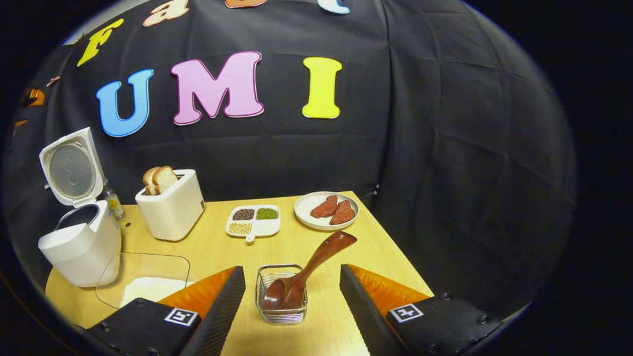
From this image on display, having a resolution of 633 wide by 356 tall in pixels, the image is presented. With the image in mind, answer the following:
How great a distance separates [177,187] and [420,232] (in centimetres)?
97.7

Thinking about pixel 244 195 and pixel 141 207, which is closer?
pixel 141 207

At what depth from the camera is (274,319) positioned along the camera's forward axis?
229 millimetres

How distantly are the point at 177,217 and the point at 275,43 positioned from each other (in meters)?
0.798

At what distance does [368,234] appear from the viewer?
0.508 meters

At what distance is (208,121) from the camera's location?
0.629 m

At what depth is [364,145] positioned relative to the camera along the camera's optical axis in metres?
0.894

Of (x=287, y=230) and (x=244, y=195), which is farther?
(x=244, y=195)

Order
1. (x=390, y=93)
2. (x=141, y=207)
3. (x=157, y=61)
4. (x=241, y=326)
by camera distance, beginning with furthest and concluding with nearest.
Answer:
(x=390, y=93) > (x=157, y=61) > (x=141, y=207) > (x=241, y=326)

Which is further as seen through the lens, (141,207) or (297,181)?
(297,181)

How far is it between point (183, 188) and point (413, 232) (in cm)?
96.5

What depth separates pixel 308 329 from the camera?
235 millimetres

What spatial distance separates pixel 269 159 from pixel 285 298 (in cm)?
62.9

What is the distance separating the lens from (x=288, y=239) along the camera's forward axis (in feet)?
1.615

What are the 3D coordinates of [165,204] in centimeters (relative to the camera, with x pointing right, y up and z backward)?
(-38.4, -7.6, -37.8)

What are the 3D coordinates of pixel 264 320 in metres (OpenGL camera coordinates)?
(-0.083, -0.293, -0.247)

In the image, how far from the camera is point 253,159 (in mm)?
748

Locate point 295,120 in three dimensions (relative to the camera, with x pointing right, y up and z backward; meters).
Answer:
(-0.080, 0.263, -0.743)

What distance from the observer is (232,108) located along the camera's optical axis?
64.2cm

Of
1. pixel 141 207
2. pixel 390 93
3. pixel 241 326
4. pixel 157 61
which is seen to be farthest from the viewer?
pixel 390 93

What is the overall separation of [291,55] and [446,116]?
0.680 m

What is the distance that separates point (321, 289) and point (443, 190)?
2.144 feet

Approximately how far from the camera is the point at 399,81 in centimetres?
75.5
